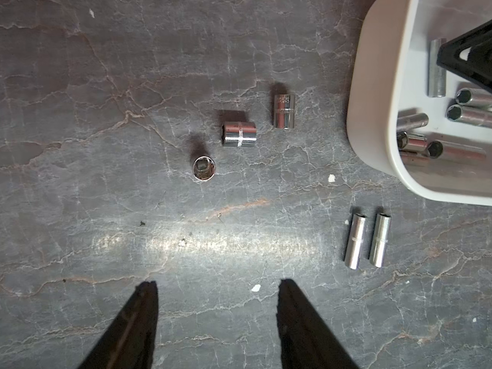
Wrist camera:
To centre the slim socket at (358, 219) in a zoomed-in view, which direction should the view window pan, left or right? right
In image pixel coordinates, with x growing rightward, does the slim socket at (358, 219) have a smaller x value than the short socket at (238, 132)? no
